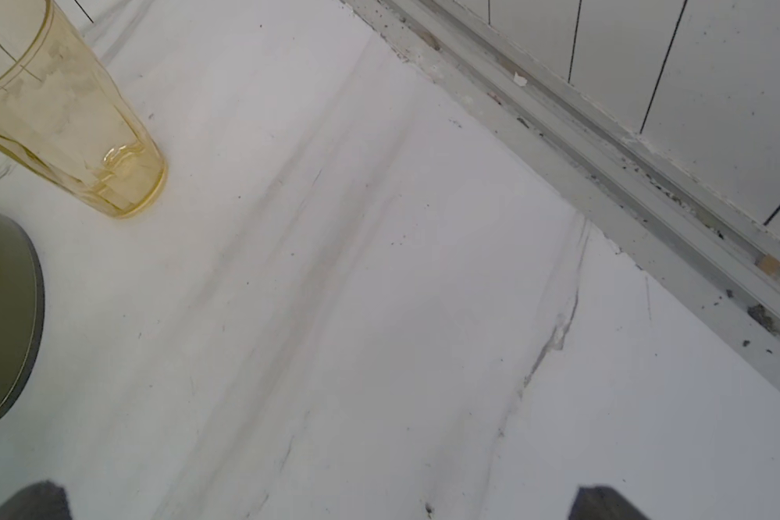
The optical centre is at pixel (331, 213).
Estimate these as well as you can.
Q: Determine the 3D coordinates of the translucent yellow cup in the camera frame, defined as x right, y down, z forward, and express them in cm.
A: (-14.9, -5.5, 27.9)
